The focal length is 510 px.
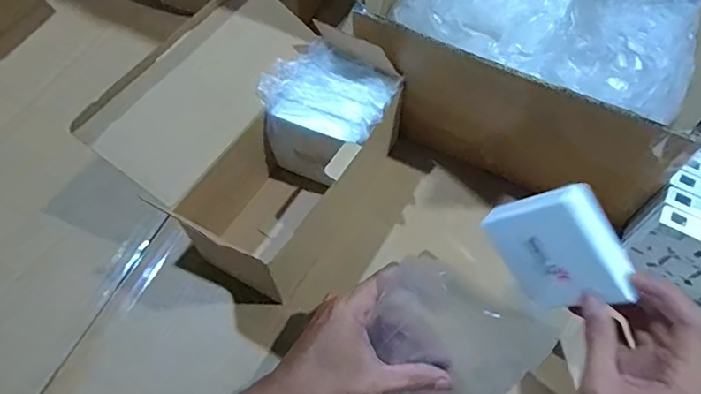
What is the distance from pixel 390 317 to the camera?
378 mm

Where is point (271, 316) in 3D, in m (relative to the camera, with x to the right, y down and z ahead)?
(-0.066, 0.103, 0.458)

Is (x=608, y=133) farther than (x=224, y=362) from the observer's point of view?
No

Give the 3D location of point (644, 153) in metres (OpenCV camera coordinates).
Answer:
(0.237, -0.035, 0.386)

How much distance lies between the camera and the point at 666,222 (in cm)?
40.3

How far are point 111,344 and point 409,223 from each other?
0.913 feet

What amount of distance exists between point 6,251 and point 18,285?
0.040 metres

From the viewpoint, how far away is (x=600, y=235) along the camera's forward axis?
335 mm

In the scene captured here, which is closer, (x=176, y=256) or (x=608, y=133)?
(x=608, y=133)

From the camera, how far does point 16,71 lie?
585 millimetres

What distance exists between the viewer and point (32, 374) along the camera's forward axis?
44.4 cm

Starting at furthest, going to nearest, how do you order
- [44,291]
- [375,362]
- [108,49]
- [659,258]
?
[108,49] → [44,291] → [659,258] → [375,362]

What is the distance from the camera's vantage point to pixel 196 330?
456 millimetres

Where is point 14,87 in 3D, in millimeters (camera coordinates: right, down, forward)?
(-362, -121, 576)

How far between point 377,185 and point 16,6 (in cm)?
46.8

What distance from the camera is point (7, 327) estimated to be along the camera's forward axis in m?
0.469

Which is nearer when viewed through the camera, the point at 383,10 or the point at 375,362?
the point at 375,362

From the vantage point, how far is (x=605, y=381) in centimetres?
32.2

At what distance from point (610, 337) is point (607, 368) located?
0.068 ft

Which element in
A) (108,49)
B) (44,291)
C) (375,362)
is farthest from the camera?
(108,49)

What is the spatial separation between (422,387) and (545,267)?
4.97 inches

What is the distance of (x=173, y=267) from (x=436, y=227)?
247 mm

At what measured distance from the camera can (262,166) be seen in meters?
0.487
